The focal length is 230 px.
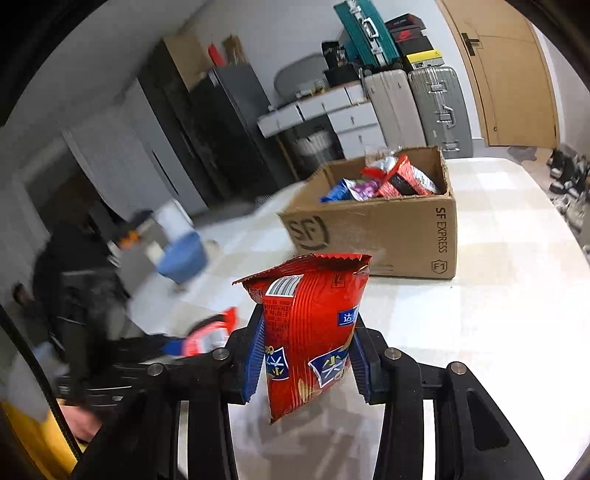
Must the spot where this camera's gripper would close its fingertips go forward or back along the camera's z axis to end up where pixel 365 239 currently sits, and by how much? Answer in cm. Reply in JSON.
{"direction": "forward", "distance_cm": 9.1}

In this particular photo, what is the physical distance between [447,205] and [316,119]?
184.6 cm

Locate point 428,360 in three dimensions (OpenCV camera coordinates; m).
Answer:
(0.109, 0.093, 0.162)

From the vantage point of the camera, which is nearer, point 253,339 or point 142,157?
point 253,339

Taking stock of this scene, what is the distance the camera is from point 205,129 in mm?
1953

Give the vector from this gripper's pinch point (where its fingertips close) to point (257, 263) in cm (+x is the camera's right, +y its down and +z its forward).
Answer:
(-8.9, -2.1, 28.5)

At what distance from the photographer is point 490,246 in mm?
213

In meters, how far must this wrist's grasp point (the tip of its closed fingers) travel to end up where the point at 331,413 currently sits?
0.109

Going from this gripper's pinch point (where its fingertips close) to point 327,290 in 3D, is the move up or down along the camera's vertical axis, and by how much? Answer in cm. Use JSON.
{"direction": "up", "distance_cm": 2.1}

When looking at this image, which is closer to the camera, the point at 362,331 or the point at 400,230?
the point at 362,331

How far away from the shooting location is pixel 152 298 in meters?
0.750

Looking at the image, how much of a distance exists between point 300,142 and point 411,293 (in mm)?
1804

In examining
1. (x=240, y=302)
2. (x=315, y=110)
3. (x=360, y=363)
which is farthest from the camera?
(x=315, y=110)

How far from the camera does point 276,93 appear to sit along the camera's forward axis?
184.0cm

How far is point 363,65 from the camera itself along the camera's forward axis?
3.773 ft

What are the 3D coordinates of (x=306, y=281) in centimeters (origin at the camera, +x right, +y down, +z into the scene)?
(0.1, 1.2, 10.8)

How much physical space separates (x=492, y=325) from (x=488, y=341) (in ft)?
0.058

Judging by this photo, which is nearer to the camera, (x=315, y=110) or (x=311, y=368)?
(x=311, y=368)

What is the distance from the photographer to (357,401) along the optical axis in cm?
16.2

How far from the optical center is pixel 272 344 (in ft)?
0.339

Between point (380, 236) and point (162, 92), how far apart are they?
3.052 m

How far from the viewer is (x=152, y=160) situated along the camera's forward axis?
8.561 feet

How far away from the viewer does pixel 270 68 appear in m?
1.662

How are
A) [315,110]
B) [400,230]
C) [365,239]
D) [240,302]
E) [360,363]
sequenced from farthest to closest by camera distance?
1. [315,110]
2. [240,302]
3. [365,239]
4. [400,230]
5. [360,363]

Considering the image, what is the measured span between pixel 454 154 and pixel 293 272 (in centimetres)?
170.0

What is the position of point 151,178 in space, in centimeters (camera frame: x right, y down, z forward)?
(-234.8, -118.2, 271.9)

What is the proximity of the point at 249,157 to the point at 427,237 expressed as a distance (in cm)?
213.5
